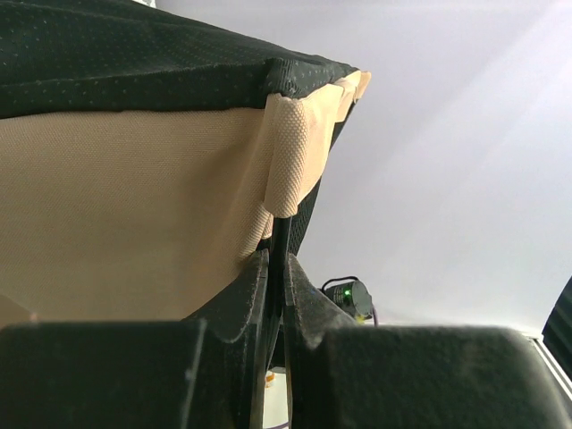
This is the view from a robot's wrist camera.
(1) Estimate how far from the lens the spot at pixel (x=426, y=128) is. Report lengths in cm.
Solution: That's 73.3 cm.
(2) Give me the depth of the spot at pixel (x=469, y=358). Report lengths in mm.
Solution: The depth is 32 mm.
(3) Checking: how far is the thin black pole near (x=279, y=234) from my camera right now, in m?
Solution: Approximately 0.119 m.
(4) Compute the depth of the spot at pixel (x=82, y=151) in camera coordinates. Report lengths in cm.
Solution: Estimated at 12.9 cm.
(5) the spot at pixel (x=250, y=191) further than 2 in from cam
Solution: yes
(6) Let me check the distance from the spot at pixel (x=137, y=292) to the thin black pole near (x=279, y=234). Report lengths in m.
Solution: My estimate is 0.081 m.
